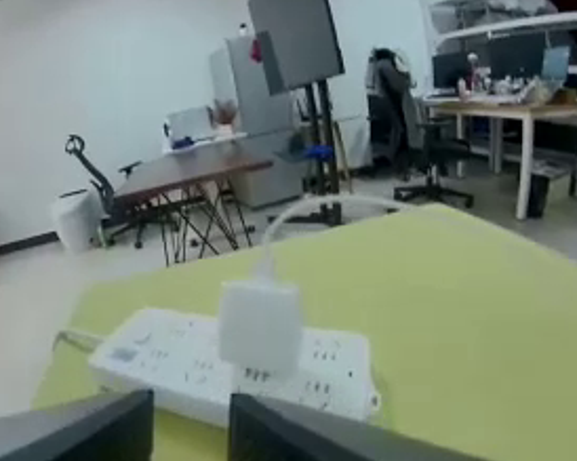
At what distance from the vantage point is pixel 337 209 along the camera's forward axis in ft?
6.752

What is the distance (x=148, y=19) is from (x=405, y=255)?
128.45 inches

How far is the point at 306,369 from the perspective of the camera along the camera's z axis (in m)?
0.211

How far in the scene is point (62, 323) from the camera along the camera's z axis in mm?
1564

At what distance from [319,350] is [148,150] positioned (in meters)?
3.141

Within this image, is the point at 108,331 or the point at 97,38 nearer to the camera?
the point at 108,331

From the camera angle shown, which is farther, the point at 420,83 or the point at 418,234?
the point at 420,83

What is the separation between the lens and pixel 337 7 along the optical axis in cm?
299.3

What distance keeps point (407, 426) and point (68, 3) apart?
3.715m

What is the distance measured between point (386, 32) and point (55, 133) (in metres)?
3.649

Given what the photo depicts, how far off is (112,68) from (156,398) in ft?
10.726

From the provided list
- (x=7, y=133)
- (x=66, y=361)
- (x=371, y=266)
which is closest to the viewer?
(x=66, y=361)

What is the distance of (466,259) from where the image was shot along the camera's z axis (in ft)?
1.247

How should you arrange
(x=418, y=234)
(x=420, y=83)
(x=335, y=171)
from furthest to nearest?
(x=420, y=83) > (x=335, y=171) > (x=418, y=234)

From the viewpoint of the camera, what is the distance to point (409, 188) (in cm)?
261.8

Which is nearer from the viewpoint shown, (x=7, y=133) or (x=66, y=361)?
(x=66, y=361)

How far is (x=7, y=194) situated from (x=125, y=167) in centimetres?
138.6

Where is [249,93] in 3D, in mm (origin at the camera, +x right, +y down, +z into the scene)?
(-279, -1119, 2499)

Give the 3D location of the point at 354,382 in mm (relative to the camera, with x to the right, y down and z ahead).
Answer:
(46, 96, 199)

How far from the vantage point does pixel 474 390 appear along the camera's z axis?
213 millimetres

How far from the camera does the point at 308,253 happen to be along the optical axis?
17.14 inches

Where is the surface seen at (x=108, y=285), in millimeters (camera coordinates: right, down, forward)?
(-255, 80, 403)

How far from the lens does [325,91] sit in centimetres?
174.6
